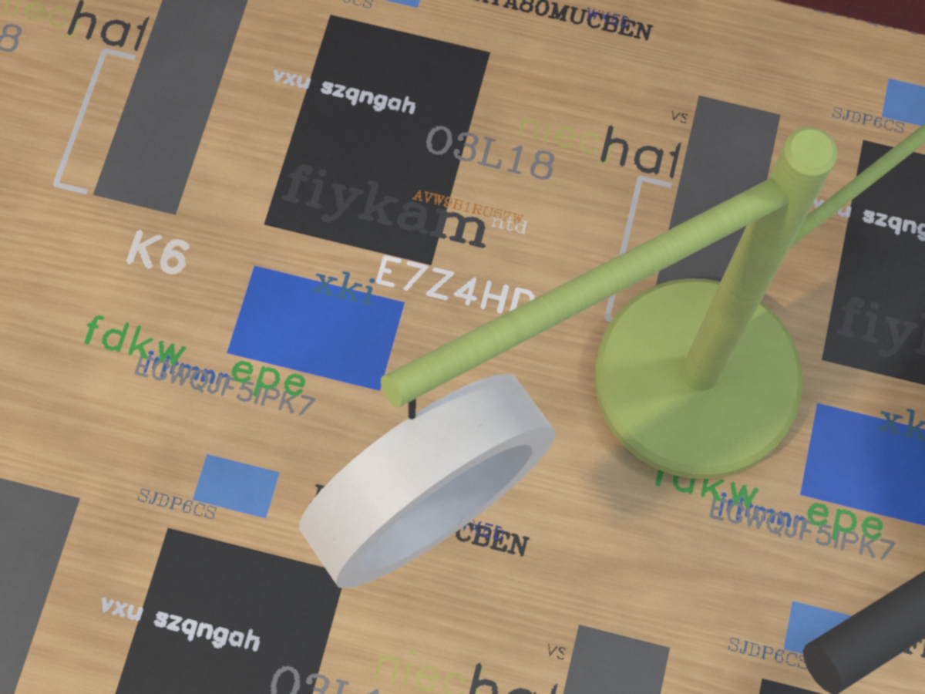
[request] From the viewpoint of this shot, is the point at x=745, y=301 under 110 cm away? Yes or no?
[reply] yes
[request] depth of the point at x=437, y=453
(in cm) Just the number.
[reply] 57.6
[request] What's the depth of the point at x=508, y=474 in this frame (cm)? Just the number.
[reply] 64.8
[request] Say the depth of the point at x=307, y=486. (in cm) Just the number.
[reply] 81.7
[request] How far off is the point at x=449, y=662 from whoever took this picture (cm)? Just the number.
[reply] 79.0
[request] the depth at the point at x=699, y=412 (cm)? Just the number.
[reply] 82.1
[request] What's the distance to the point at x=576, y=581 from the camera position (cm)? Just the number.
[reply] 80.5
